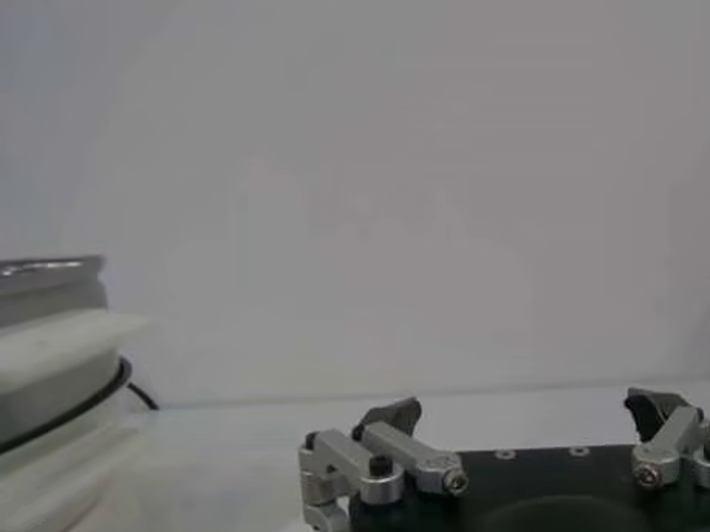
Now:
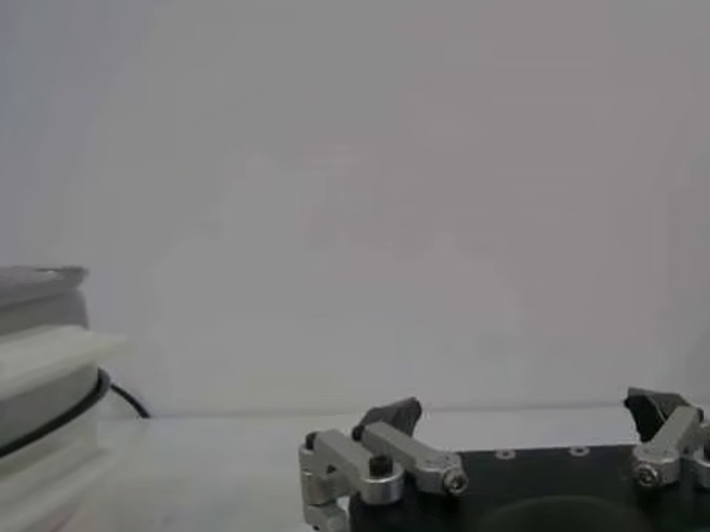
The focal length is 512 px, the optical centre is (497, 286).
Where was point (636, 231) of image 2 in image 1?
[634, 212]
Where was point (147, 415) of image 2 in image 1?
[156, 407]
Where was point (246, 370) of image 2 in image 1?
[252, 360]
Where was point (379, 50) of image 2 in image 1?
[376, 38]
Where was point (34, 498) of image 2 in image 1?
[71, 476]
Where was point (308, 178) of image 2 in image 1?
[308, 168]
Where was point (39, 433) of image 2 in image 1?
[69, 416]
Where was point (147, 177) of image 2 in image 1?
[147, 170]
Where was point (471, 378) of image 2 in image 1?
[474, 361]
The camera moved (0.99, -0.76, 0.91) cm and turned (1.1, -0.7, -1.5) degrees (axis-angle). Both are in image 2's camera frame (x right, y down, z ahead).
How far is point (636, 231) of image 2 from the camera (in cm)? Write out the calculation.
Same point in image 1: (634, 212)
Lens distortion: small
With the camera's turn undone = (634, 212) rotated by (-1.1, 0.7, 1.5) degrees = (642, 225)
Parallax in x = 642 - 636 = 6 px, too small to triangulate
Estimated depth ~ 59.4 cm
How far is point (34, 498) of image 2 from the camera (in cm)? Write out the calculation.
Same point in image 1: (71, 476)
Lens distortion: small
With the camera's turn undone = (71, 476) rotated by (-1.1, 0.7, 1.5) degrees = (74, 474)
Parallax in x = 74 - 34 = 40 px
Pixels from centre = 74 - 497 = -423 px
Depth = (focal length * move right - pixels from centre * move ahead) / parallax = (512 * 0.99 - (-423) * 0.91) / 40 = (506.88 - (-384.93)) / 40 = 891.81 / 40 = 22.3 cm
